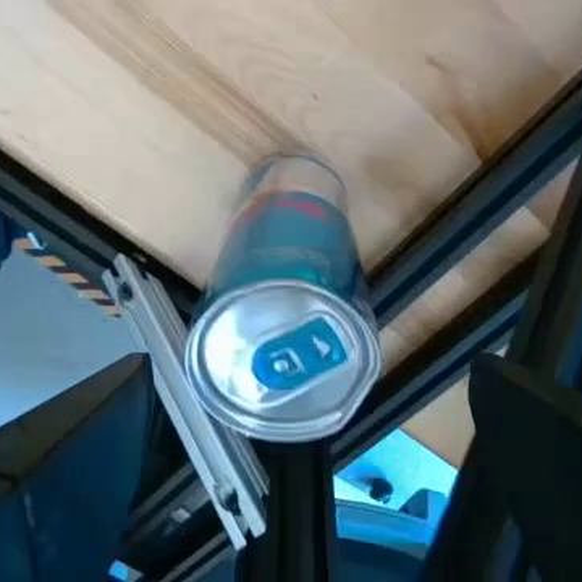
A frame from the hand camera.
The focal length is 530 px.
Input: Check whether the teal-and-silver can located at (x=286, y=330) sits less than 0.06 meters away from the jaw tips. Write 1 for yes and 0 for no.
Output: 1
